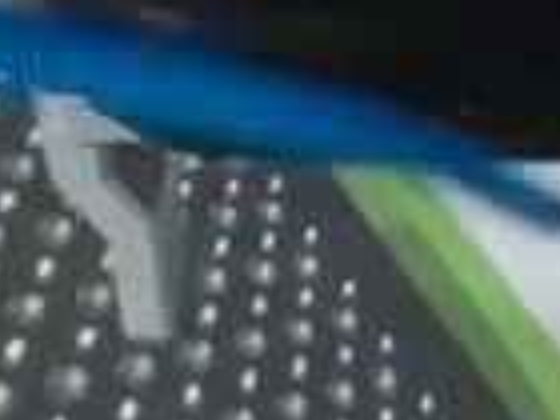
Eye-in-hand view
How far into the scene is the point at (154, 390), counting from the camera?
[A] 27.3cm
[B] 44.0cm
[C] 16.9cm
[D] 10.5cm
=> A
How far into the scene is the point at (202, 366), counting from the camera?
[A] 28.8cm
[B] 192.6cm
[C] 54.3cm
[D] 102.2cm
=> A
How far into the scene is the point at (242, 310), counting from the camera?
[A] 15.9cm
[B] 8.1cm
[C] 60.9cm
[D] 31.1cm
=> D
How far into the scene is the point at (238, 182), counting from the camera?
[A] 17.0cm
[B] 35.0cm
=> B
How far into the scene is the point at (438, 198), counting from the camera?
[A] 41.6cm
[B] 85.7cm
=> A
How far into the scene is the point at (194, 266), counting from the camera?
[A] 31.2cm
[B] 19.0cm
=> A
